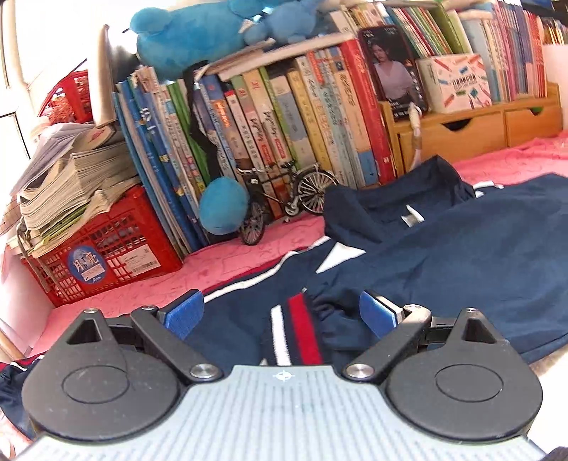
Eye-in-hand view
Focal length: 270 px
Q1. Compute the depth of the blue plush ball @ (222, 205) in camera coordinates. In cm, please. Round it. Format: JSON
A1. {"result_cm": 33}

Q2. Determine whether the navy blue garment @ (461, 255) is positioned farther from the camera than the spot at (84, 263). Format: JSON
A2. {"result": false}

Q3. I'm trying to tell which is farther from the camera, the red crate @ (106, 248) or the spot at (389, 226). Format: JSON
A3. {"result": "red crate @ (106, 248)"}

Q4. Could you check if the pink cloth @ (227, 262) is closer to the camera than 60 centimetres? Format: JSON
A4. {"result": true}

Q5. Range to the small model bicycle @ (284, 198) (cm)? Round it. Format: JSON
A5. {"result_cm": 39}

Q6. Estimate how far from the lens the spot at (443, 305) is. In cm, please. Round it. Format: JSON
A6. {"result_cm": 16}

